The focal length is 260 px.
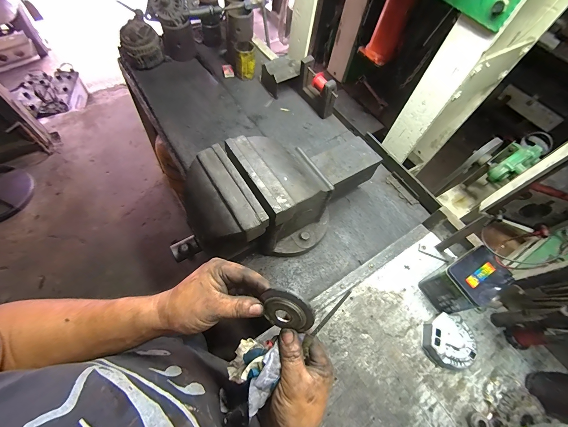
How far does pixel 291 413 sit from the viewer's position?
288 millimetres

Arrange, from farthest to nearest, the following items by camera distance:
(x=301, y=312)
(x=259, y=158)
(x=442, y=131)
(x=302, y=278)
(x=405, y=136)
(x=442, y=131) > (x=405, y=136) > (x=302, y=278) > (x=259, y=158) > (x=301, y=312)

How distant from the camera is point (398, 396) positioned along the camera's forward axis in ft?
1.825

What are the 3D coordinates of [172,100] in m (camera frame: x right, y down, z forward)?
(-0.429, -0.436, 0.998)

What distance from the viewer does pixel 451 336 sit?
58.9 centimetres

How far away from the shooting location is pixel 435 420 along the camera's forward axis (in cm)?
54.4

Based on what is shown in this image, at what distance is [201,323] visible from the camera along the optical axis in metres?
0.308

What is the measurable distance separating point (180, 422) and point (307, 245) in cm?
47.2

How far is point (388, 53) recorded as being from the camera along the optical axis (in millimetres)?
990

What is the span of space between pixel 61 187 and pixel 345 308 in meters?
1.827

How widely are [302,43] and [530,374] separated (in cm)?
132.5

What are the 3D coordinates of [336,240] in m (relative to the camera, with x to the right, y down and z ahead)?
(0.153, 0.077, 0.756)

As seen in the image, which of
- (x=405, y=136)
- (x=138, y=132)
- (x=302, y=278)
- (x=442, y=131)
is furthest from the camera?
(x=138, y=132)

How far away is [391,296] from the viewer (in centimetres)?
65.7

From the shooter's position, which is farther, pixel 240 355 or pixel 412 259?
pixel 412 259

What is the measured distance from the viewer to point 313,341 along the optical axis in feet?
1.086

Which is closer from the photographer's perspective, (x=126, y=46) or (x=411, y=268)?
(x=411, y=268)

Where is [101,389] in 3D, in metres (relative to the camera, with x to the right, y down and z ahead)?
(-0.179, 0.173, 0.254)

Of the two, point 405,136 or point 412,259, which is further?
point 405,136

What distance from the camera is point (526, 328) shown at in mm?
599

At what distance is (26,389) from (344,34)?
5.189 feet

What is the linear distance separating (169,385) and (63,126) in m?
2.267

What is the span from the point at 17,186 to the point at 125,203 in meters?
0.606
